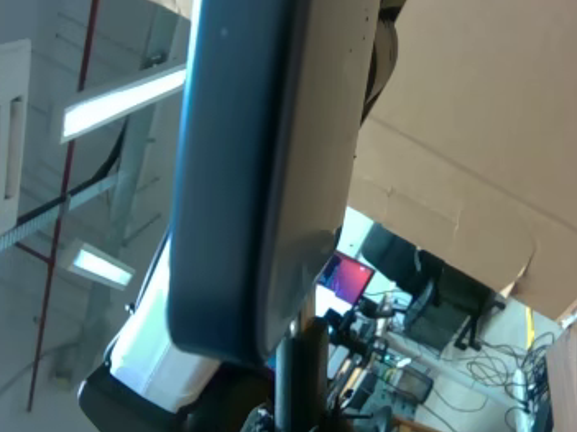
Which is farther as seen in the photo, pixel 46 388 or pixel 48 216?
pixel 46 388

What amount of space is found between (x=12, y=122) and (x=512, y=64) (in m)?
2.343

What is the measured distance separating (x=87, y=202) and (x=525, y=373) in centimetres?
320.7

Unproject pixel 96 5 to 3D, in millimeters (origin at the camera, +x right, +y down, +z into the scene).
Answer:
(-1100, -1207, 3174)

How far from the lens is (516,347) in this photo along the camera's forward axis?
117.94 inches

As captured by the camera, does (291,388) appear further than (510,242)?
No

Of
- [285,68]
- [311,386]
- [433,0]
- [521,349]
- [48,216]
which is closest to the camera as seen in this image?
[285,68]

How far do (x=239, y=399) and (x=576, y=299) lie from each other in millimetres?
646

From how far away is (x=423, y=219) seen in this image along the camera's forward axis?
31.66 inches

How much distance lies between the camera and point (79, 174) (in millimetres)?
3815

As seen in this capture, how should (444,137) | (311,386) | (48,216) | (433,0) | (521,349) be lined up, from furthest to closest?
(48,216)
(521,349)
(444,137)
(433,0)
(311,386)

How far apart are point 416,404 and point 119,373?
3.387 meters

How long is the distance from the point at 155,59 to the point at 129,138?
1.945ft

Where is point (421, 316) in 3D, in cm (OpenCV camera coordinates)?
(89.2, 67.0, 349.5)

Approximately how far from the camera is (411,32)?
71.4cm

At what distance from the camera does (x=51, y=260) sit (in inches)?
159.42

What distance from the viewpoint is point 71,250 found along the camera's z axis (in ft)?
12.587

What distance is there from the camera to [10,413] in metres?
4.631

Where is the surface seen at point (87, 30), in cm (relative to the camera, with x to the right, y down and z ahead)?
(-117.9, -109.4, 325.7)

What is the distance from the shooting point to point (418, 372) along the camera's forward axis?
340.0 cm

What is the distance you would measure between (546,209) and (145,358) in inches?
25.29

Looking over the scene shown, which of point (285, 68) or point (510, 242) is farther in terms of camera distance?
point (510, 242)

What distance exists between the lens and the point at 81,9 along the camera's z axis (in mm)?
3159
